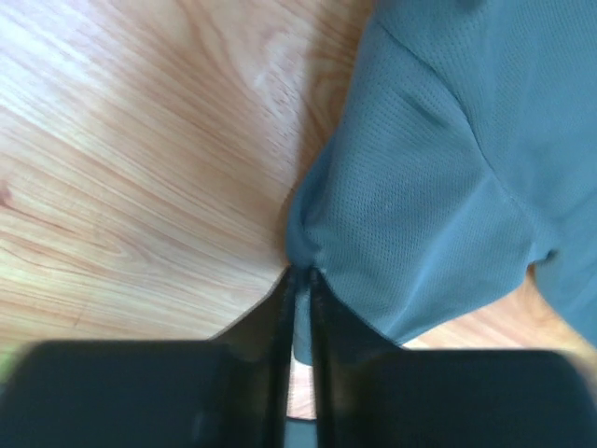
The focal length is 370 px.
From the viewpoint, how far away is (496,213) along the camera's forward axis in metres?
0.180

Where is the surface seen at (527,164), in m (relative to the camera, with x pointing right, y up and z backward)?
(0.103, 0.029, -0.167)

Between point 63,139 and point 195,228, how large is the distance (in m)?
0.048

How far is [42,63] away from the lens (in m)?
0.088

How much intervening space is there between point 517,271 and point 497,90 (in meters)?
0.117

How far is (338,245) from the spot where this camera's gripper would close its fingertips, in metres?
0.019

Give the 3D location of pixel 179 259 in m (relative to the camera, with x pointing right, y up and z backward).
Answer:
(-0.047, -0.012, -0.136)

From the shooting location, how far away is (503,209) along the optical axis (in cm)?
17.9

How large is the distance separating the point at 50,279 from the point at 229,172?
0.072 meters

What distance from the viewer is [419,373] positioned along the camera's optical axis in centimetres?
3.1

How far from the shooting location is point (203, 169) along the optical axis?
117 mm

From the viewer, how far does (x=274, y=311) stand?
0.316 ft

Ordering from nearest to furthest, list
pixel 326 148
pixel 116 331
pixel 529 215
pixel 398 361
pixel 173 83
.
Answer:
pixel 398 361
pixel 173 83
pixel 326 148
pixel 116 331
pixel 529 215

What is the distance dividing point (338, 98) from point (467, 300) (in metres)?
0.153

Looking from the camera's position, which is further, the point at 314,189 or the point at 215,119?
the point at 314,189

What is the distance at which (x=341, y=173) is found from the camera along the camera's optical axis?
13.0cm

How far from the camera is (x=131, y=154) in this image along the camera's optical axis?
0.107 meters

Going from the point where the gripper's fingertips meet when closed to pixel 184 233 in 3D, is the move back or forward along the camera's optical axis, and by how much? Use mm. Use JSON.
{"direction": "back", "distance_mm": 19}

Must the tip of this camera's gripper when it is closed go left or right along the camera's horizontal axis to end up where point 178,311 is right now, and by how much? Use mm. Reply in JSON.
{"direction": "left", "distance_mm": 52}

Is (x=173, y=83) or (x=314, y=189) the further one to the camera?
(x=314, y=189)

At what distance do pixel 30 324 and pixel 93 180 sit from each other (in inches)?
2.62

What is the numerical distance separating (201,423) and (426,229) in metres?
0.146

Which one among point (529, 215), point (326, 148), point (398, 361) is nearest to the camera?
point (398, 361)

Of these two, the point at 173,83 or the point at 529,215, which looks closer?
the point at 173,83

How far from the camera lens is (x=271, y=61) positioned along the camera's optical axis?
0.341 ft

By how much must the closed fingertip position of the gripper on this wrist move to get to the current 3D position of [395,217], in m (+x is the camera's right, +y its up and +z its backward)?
(0.039, 0.024, -0.001)

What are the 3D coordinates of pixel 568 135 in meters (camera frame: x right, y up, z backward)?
(0.119, 0.041, -0.162)
